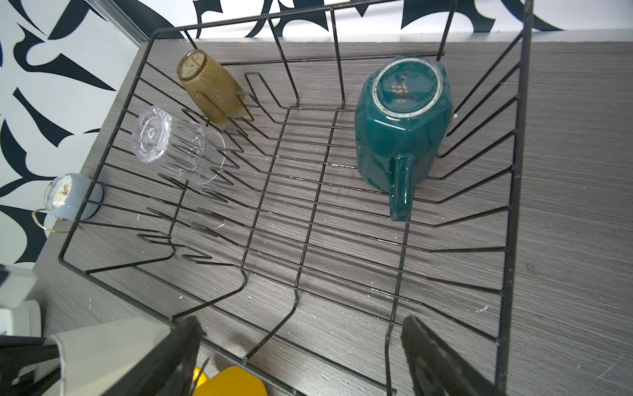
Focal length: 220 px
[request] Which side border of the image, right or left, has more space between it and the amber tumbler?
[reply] Right
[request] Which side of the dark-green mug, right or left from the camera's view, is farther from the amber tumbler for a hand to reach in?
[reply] Right
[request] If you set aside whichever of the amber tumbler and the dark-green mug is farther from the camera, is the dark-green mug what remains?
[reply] Yes
